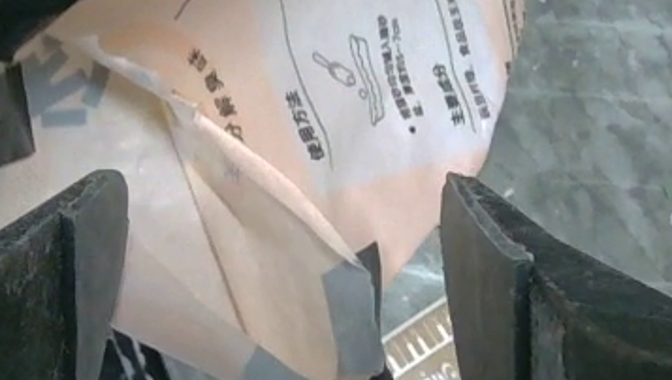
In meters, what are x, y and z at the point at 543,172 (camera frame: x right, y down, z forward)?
(0.084, -0.008, 0.336)

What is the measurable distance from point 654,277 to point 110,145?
0.845 feet

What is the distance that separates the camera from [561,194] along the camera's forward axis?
1.108 feet

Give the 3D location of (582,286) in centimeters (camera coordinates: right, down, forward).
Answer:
(2.7, 1.0, 9.2)

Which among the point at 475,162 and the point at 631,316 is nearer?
the point at 631,316

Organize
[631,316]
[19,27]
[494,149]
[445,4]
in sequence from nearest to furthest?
1. [631,316]
2. [19,27]
3. [445,4]
4. [494,149]

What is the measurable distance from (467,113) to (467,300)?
0.105m

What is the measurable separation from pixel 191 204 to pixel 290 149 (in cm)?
3.1

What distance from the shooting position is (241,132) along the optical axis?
166 mm

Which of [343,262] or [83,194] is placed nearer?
[83,194]

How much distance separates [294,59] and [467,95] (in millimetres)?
56

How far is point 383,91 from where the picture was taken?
8.00 inches

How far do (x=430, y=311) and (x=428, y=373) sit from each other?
0.027 metres

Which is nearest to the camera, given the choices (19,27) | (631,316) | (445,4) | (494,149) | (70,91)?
(631,316)

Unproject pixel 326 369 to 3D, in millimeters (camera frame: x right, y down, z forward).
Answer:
(-2, 33, 155)

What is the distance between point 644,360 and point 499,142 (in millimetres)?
277

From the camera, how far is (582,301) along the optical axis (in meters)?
0.086

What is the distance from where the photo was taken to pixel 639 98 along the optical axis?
0.328m

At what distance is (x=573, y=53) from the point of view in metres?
0.325

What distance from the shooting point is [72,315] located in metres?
0.118

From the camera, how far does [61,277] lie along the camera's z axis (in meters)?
0.113

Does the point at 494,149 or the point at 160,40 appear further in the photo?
the point at 494,149

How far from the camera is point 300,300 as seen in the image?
0.156 m
